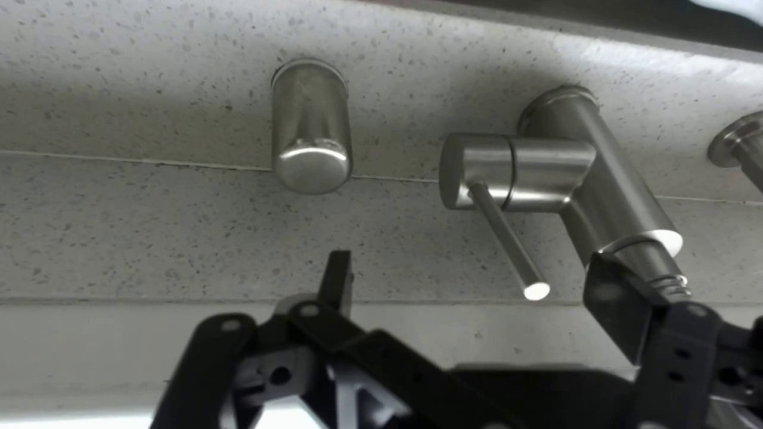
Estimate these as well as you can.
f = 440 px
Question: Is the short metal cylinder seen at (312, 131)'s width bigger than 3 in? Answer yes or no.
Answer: no

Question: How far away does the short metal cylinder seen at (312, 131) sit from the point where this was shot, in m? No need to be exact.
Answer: 0.22 m

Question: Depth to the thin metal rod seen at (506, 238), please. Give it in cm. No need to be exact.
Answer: 20 cm

